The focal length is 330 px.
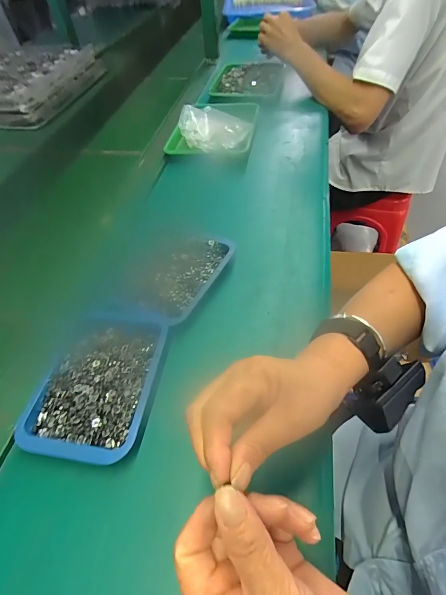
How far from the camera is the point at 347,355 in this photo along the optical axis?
0.277 meters

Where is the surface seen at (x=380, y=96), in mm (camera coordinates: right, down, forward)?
(333, -425, 696)

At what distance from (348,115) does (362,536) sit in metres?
0.754

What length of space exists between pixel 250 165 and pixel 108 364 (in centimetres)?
44.7

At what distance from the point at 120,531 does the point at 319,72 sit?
103.4 centimetres

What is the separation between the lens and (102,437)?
306 mm

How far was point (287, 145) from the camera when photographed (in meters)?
0.648

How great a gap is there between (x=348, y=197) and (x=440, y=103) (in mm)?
308

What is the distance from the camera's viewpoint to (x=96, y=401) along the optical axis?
32.3 cm

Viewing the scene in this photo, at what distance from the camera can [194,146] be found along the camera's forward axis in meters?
0.630

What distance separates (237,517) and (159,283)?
0.908 ft

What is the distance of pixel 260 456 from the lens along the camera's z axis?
19.7 cm

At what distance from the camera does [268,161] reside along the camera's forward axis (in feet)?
2.016

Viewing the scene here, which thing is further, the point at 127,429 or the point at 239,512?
the point at 127,429

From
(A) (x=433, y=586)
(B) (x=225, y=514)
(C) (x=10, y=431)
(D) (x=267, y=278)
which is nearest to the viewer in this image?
(B) (x=225, y=514)

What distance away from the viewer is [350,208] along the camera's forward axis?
1.086 meters

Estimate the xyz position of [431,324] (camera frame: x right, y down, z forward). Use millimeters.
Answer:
(187, 24, 294)

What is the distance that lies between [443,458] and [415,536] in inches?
3.29

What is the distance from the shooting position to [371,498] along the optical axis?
374mm

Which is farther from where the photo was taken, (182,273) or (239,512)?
(182,273)

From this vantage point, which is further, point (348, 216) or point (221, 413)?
point (348, 216)

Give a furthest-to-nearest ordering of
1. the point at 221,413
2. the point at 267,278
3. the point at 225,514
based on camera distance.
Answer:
1. the point at 267,278
2. the point at 221,413
3. the point at 225,514

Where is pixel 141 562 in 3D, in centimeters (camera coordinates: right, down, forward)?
(-8.4, 27.3, 33.9)
